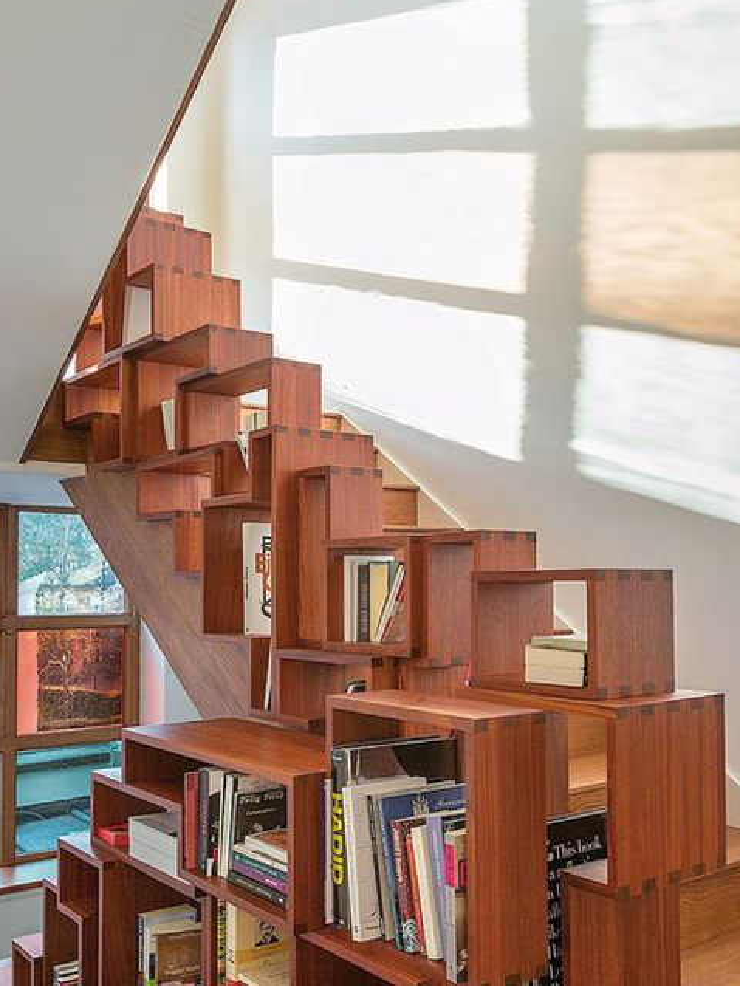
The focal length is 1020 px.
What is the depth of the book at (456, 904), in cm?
152.4
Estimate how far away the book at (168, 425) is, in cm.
283.4
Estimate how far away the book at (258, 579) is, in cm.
249.6
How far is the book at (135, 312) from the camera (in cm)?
299.4
